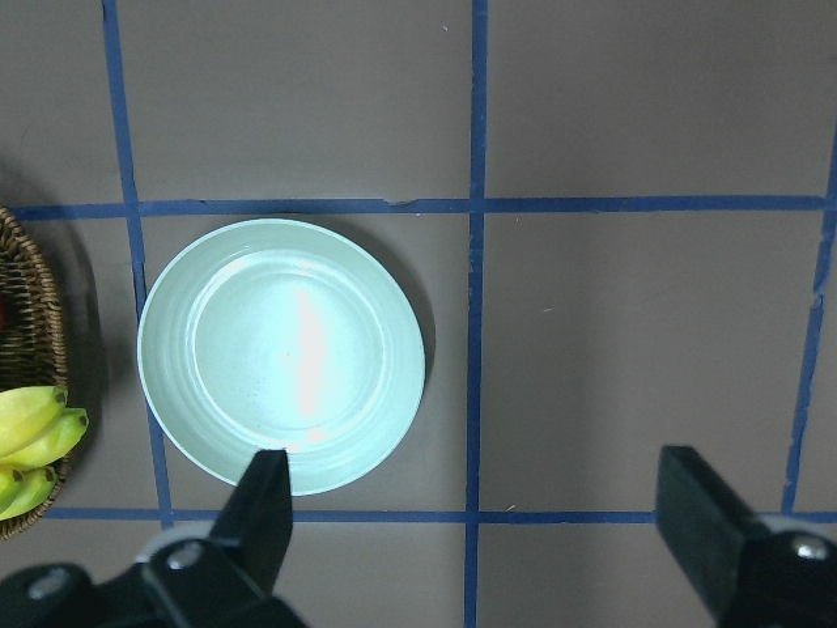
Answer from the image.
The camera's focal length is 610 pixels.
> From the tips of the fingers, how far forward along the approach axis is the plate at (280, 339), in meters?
0.271
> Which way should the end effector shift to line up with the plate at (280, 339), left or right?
left
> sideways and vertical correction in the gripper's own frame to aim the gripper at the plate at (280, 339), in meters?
0.123 left / 0.037 down
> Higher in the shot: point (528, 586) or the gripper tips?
the gripper tips
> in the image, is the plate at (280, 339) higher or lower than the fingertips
higher
